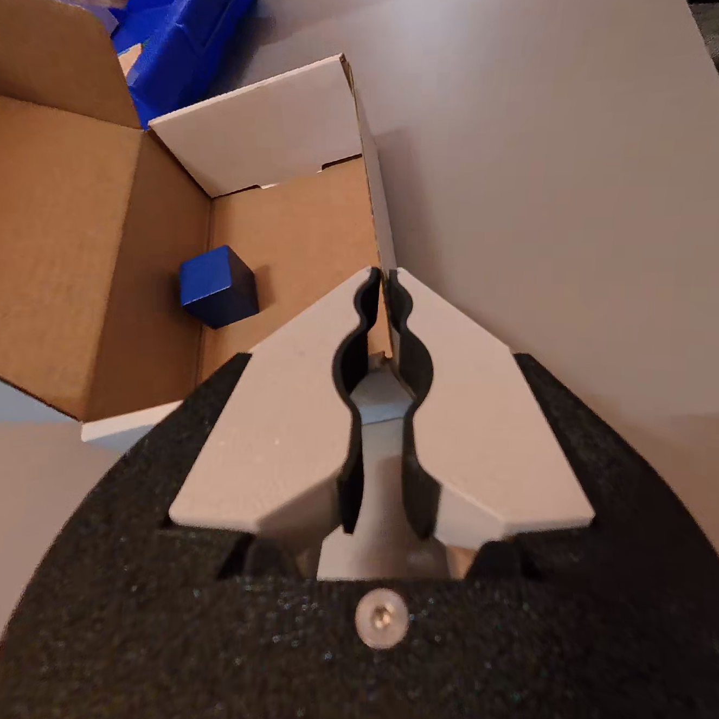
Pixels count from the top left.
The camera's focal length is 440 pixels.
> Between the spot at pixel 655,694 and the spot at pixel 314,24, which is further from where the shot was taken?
the spot at pixel 314,24
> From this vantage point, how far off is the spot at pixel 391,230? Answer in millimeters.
205 mm
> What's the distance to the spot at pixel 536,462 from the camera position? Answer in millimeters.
73 mm
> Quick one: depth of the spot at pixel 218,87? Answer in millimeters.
308 mm
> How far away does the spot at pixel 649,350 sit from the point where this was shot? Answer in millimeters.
153 mm
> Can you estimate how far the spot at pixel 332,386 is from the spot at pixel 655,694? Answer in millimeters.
63 mm
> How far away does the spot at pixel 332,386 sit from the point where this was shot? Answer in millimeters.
89 mm
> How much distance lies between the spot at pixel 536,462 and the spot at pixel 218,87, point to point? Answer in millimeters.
346 mm
